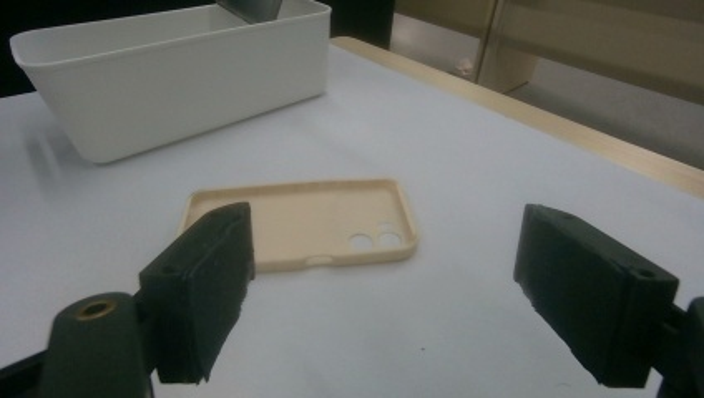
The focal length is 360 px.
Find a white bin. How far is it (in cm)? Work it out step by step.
Pixel: (145, 78)
Opposite edges: (45, 99), (326, 59)
Size in the image = sqrt((326 - 45)^2 + (99 - 59)^2) = 284 px
Actual size ≈ 25.3 cm
Distance from the camera = focal length * actual size / size in the image = 360 * 25.3 / 284 = 32.1 cm
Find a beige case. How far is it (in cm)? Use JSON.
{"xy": [326, 223], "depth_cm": 27.0}
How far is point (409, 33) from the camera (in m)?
2.512
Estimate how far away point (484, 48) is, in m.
1.677
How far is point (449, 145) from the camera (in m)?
0.358
